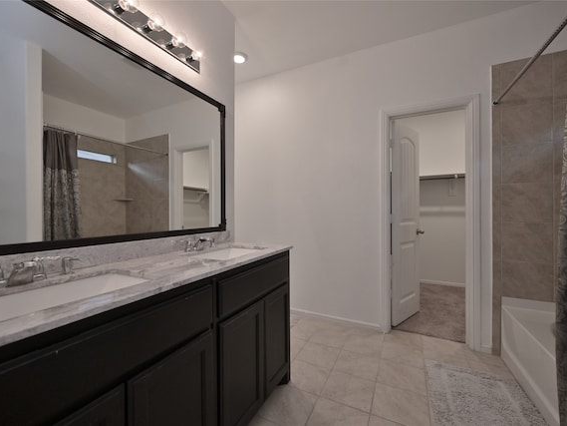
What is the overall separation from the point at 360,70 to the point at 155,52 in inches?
74.2

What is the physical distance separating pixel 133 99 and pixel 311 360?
2.14 m

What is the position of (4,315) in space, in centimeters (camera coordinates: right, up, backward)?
(-77, -28, -70)

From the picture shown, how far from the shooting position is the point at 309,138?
9.03 feet

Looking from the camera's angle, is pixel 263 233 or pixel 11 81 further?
pixel 263 233

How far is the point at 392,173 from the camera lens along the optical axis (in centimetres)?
247

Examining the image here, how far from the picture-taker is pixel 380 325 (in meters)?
2.46

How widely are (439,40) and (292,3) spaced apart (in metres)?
1.33

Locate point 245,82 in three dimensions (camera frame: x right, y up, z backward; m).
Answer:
(-0.46, 1.58, -3.11)

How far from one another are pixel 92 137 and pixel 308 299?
7.82 feet

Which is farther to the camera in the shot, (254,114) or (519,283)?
(254,114)

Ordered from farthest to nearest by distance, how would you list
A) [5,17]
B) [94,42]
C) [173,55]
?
[173,55] > [94,42] > [5,17]

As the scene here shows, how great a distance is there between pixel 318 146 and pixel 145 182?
5.86 feet

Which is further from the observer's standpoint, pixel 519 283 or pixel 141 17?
pixel 519 283

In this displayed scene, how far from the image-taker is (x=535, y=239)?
1951mm

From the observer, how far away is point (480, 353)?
2.09 meters

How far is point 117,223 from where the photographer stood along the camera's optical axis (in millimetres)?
1275

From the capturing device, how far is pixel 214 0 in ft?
6.08

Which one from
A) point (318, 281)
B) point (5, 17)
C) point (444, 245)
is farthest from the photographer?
point (444, 245)

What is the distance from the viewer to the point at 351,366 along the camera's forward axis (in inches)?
76.2

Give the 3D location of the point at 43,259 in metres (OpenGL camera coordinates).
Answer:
(-0.92, -0.18, -0.98)

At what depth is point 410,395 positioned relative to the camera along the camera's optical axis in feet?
5.36

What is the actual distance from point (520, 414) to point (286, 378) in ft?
4.45
